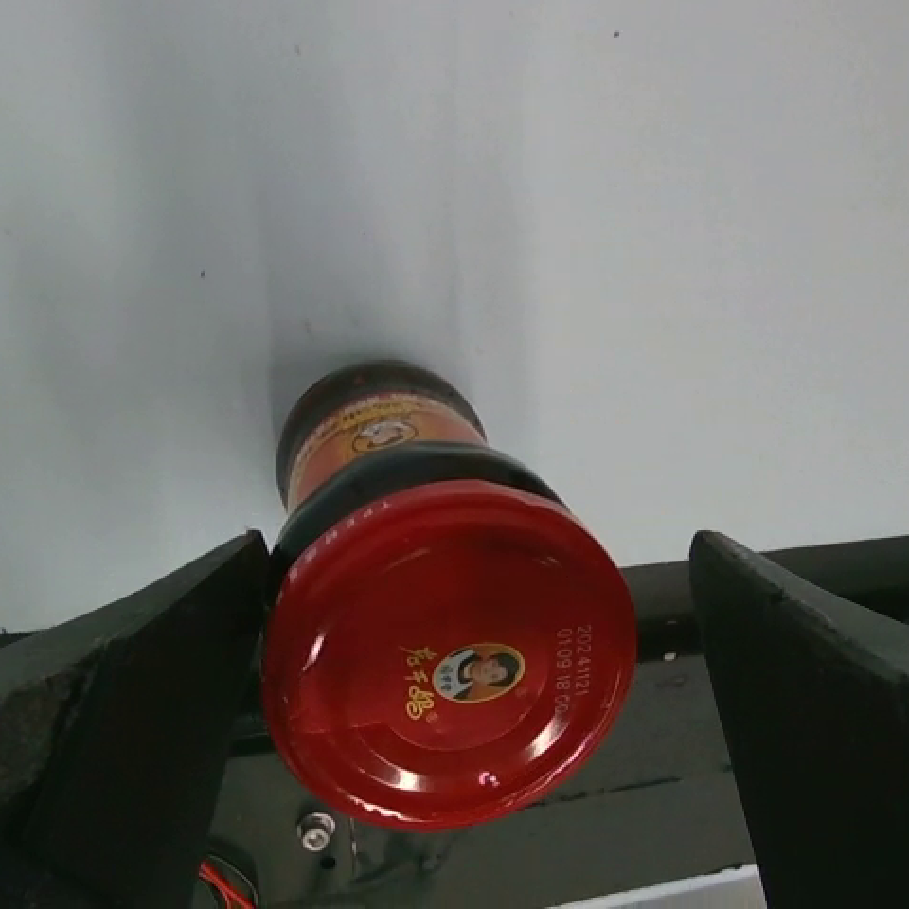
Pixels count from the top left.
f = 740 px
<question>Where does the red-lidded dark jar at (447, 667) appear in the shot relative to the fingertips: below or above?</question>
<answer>below</answer>
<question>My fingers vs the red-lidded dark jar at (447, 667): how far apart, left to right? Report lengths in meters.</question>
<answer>0.004 to the left</answer>
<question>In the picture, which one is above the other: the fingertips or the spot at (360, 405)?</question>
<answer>the spot at (360, 405)</answer>
